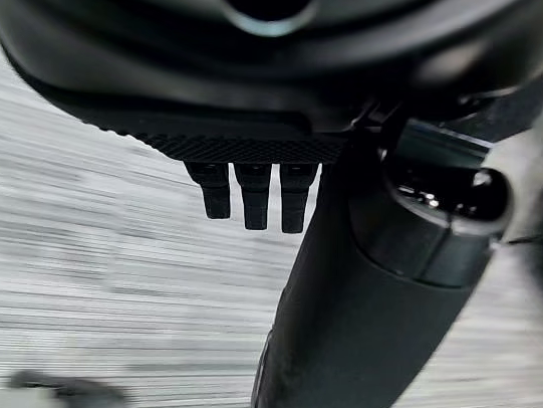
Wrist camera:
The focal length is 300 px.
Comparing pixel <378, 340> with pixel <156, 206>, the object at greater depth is pixel <156, 206>.
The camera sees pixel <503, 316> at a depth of 97.3 cm.
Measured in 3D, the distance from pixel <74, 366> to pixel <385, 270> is 61.4 cm.
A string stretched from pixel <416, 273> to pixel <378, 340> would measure 2.4 cm.
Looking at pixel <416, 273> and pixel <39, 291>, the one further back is pixel <39, 291>.
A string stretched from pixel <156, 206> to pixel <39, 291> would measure 23.1 cm.
